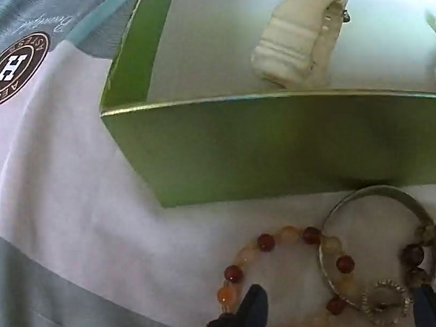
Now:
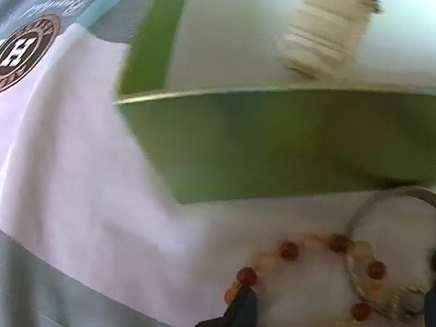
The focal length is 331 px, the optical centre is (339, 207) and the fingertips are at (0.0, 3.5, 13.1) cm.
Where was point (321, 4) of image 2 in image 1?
[288, 17]
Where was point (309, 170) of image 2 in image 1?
[283, 172]
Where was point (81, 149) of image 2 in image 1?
[73, 159]
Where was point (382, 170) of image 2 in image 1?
[353, 171]
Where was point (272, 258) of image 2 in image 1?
[252, 257]
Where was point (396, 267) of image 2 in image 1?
[365, 262]
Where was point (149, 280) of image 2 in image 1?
[136, 280]
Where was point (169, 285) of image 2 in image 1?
[155, 283]
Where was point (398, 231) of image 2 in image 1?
[368, 229]
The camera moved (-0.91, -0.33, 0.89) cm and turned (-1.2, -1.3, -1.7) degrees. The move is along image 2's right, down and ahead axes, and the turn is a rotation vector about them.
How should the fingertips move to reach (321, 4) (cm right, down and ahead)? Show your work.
Match in image 1: (288, 17)
Lens distortion: too large to triangulate
Depth by eye: about 11.4 cm
Right of the camera: about -0.7 cm
Down from the camera: about -8.1 cm
From the fingertips = (right, down, depth) - fingertips = (-0.7, -8.1, 11.4) - (0.0, 3.5, 13.1) = (-0.7, -11.6, -1.7) cm
Between the fingers? no
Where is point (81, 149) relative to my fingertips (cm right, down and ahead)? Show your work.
Match in image 1: (73, 159)
Lens distortion: too large to triangulate
Depth by eye: about 12.7 cm
Right of the camera: about -12.9 cm
Down from the camera: about -2.9 cm
From the fingertips = (right, down, depth) - fingertips = (-12.9, -2.9, 12.7) - (0.0, 3.5, 13.1) = (-12.9, -6.4, -0.4) cm
Between the fingers? no
